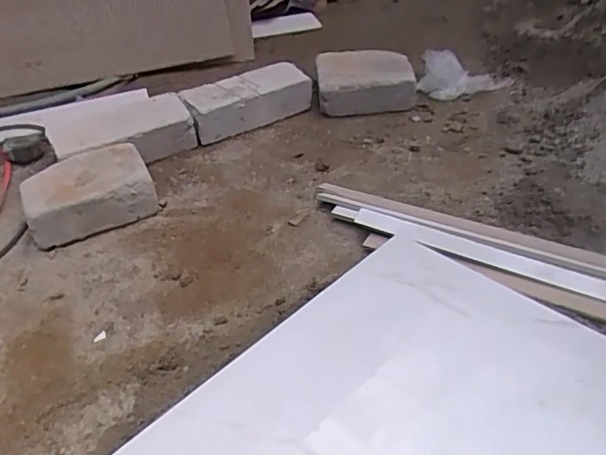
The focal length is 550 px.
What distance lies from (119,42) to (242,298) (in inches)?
36.62

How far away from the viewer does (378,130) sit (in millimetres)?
1175

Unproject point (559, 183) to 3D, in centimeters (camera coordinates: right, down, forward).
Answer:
(44.1, -7.6, 96.0)

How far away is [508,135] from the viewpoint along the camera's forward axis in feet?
3.68

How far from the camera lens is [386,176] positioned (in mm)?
1021

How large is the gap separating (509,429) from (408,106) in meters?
0.85

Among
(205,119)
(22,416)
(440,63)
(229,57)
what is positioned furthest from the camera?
(229,57)

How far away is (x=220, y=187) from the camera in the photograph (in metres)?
1.01

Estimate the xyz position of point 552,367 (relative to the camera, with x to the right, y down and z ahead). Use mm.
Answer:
(268, 151, 600)

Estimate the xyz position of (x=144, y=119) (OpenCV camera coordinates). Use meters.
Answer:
(-0.328, -0.222, 1.137)

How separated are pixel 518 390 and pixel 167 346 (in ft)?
1.41

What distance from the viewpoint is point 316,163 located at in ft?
3.53

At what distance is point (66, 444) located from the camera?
2.077 ft

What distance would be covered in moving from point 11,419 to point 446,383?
20.26 inches

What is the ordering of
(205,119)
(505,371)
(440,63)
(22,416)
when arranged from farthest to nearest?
1. (440,63)
2. (205,119)
3. (22,416)
4. (505,371)

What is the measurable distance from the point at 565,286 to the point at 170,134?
29.63 inches

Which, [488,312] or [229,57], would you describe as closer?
[488,312]

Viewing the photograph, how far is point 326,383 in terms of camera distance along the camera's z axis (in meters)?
0.60

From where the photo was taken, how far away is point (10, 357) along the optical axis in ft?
2.42

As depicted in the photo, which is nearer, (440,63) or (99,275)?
(99,275)

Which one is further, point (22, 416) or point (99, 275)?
point (99, 275)

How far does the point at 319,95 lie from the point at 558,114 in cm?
49.4

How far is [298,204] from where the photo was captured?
3.096 ft
